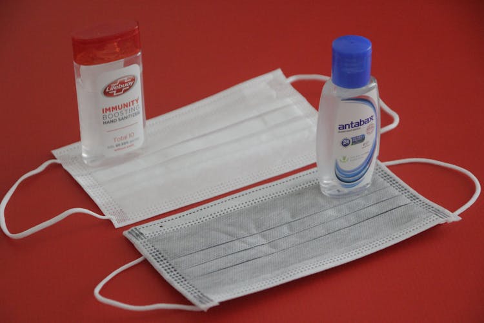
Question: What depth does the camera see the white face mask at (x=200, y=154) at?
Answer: 31.3 in.

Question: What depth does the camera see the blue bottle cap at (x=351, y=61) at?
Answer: 27.0 in.

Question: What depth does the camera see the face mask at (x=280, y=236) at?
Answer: 27.9 in.

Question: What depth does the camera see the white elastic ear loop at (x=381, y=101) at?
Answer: 33.0 in.

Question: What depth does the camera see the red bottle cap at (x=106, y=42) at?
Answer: 29.1 in.

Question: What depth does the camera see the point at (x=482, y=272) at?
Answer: 27.2 in.

